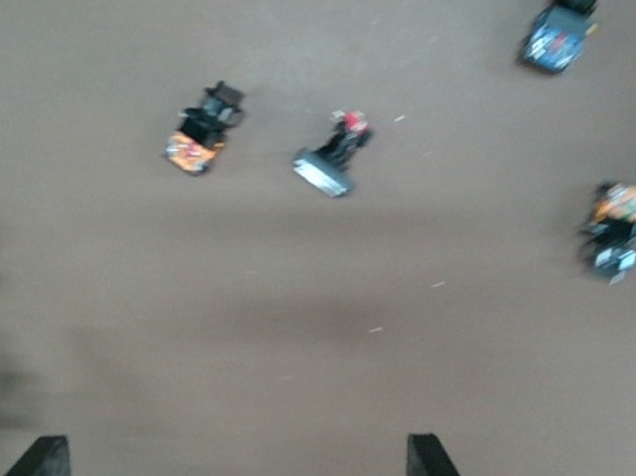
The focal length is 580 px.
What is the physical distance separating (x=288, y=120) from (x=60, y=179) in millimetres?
209

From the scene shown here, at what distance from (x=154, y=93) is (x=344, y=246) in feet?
0.68

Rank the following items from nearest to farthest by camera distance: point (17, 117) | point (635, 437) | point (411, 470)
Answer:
1. point (411, 470)
2. point (17, 117)
3. point (635, 437)

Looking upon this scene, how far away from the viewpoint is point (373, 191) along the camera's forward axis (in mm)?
492

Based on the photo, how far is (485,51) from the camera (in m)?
0.47

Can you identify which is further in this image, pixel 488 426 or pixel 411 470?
pixel 488 426

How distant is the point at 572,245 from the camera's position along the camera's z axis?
0.50 m

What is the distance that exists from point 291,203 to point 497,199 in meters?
0.17

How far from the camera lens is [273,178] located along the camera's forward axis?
0.49 meters

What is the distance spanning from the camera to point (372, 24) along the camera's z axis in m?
0.47

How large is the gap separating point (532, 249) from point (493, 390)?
130 mm

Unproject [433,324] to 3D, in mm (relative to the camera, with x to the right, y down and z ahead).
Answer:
(100, 76, 513)

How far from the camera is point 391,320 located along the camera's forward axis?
0.51 m

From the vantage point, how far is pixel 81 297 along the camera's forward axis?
1.698 feet

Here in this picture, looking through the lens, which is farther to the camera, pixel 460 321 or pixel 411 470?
pixel 460 321

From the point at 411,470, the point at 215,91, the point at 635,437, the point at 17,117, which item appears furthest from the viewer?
the point at 635,437

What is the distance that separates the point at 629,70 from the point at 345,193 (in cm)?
24.0

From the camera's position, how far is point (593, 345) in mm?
512

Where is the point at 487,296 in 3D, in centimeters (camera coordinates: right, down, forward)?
(14.5, 5.0, 50.7)

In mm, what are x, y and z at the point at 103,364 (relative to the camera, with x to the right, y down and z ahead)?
(-202, 120, 530)

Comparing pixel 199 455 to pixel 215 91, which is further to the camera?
pixel 199 455

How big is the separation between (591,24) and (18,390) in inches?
23.52

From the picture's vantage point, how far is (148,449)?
1.795 feet
